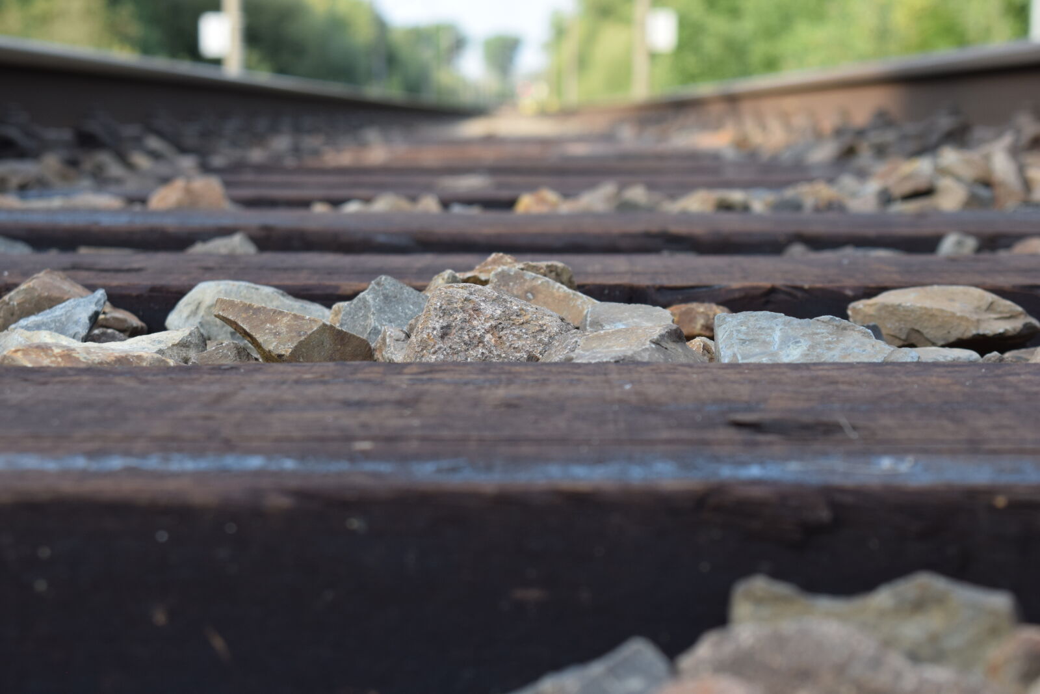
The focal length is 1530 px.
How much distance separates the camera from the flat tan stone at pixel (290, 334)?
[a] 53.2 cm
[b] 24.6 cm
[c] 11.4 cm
a
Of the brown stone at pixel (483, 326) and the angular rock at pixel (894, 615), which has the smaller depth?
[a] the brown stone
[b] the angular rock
b
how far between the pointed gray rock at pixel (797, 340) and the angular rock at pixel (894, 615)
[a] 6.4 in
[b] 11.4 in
a
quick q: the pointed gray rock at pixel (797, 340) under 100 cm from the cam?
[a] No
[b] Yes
b
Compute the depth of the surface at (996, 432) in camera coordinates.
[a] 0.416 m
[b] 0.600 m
a
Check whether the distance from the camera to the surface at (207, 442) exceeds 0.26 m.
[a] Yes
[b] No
a
